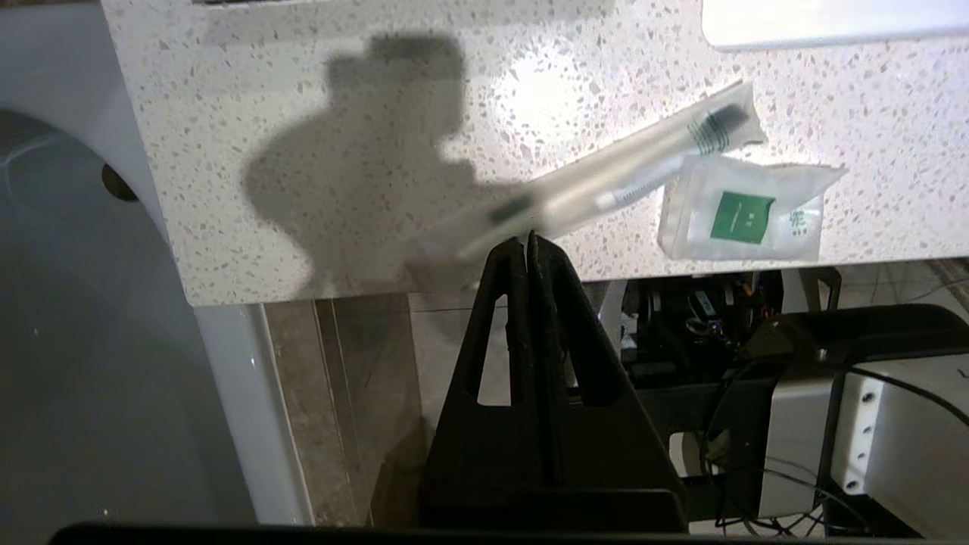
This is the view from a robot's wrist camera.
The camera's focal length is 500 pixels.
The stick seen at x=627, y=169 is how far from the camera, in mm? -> 283 mm.
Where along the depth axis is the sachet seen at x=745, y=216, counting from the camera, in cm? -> 27.3 cm.
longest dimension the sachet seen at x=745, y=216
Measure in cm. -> 8.8 cm.
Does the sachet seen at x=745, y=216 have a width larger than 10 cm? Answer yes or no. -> No.
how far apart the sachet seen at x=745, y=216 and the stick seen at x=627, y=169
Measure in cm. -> 6.8 cm.
